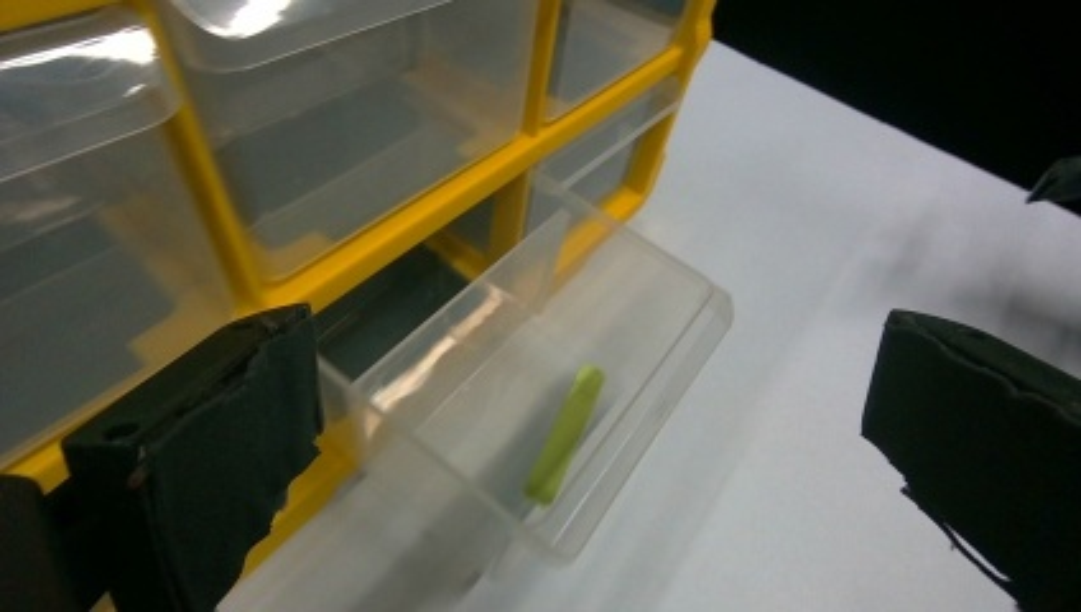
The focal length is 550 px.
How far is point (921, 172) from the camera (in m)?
0.464
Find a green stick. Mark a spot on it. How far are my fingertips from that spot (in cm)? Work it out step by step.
Where the fingertips would meet: at (590, 338), depth ≈ 11.2 cm
Green stick: at (567, 429), depth ≈ 23.4 cm
Ahead = object depth − fingertip depth = 23.4 − 11.2 = 12.2 cm
Right of the fingertips ≈ 0.2 cm
Down from the fingertips ≈ 4.6 cm
Straight-line distance = √(ahead² + right² + down²) = √(12.2² + 0.2² + 4.6²) = 13.0 cm
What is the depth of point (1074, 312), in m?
0.383
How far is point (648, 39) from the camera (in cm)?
25.3
